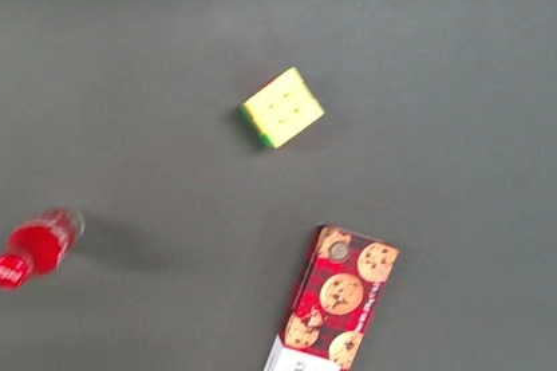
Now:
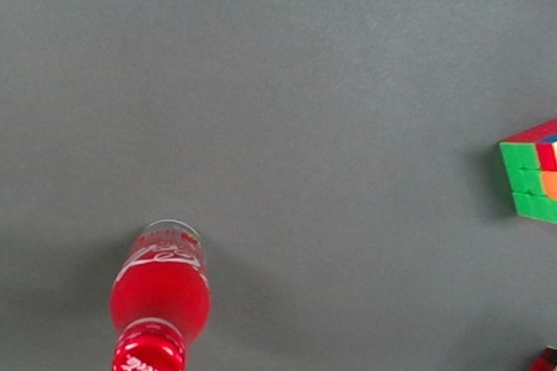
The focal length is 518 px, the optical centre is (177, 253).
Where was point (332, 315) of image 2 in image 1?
[174, 237]
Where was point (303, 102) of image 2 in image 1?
[112, 112]
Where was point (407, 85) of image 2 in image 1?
[172, 85]
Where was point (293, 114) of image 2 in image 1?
[109, 121]
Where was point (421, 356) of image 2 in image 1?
[239, 250]
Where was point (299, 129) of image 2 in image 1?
[115, 129]
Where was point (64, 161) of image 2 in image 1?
out of view
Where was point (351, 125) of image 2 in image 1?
[146, 118]
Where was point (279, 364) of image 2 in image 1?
[151, 277]
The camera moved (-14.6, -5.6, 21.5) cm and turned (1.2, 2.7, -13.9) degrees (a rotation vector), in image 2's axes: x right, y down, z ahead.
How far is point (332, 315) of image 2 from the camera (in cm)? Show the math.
Same point in image 1: (174, 237)
Lens distortion: small
With the camera's turn undone = (174, 237) rotated by (-1.2, -2.7, 13.9) degrees = (152, 245)
Parallax in x = 152 - 332 = -180 px
Pixels from centre = 152 - 177 = -25 px
Depth = (focal length × move right - pixels from centre × move ahead) / parallax = (518 × (-14.6) - (-25) × 21.5) / (-180) = (-7562.8 - (-537.5)) / (-180) = -7025.3 / (-180) = 39.0 cm
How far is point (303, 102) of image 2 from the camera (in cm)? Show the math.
Same point in image 1: (112, 112)
Lens distortion: small
With the camera's turn undone = (112, 112) rotated by (-1.2, -2.7, 13.9) degrees = (122, 108)
Parallax in x = 122 - 303 = -181 px
Pixels from centre = 122 - 177 = -55 px
Depth = (focal length × move right - pixels from centre × move ahead) / parallax = (518 × (-14.6) - (-55) × 21.5) / (-181) = (-7562.8 - (-1182.5)) / (-181) = -6380.3 / (-181) = 35.3 cm
